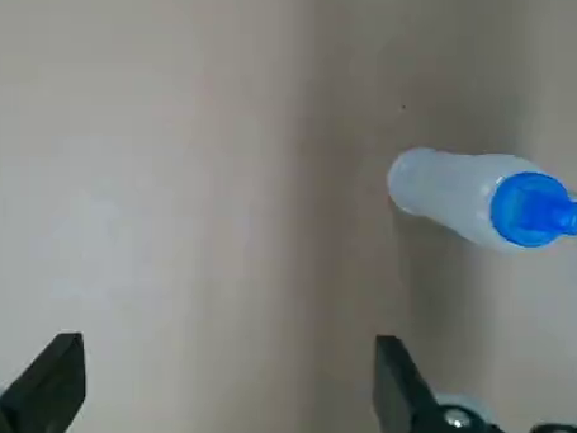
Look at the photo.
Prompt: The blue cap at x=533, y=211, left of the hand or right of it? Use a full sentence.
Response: In the photo, the blue cap at x=533, y=211 is found to the right of the gripper.

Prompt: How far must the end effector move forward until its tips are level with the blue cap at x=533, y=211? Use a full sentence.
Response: The remaining forward travel before the fingers are even with the blue cap at x=533, y=211 is 24.1 cm.

